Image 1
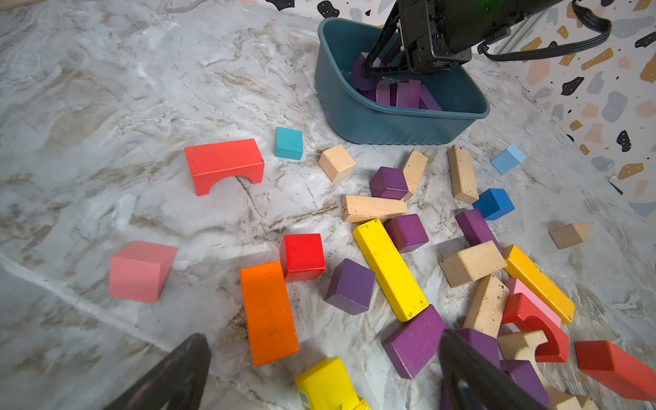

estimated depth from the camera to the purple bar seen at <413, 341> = 7.5 inches.
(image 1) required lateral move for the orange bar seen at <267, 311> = Left.
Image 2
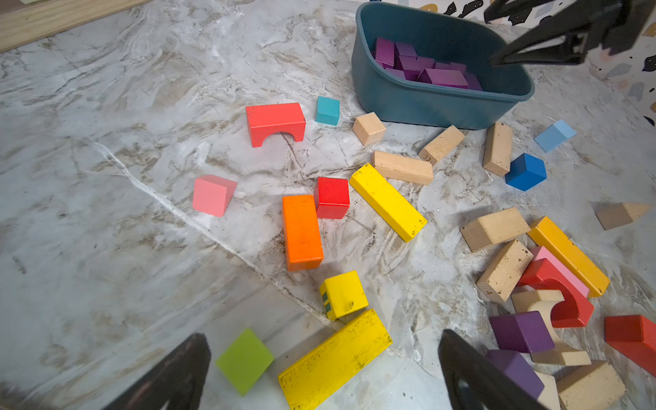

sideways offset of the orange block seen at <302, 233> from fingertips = Left by 0.7 inches.
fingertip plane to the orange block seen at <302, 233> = 4.0 inches.
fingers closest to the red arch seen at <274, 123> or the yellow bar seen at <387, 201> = The yellow bar.
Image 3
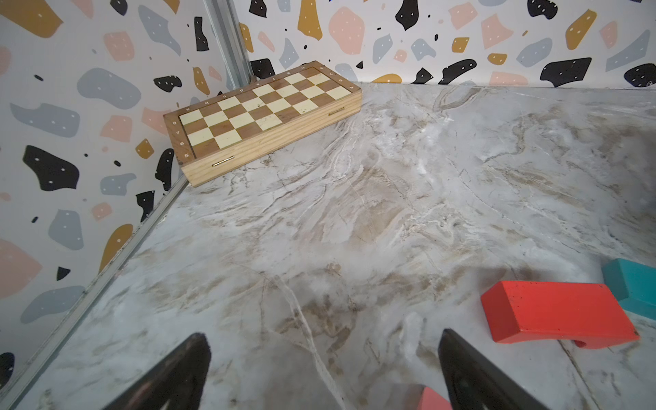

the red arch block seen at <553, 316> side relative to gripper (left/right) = Right.
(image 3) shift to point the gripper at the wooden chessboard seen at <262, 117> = Left by 3.0 inches, up by 2.2 inches.
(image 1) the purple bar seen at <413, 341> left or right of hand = Right.
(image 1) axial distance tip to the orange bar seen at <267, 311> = 1.8 inches.
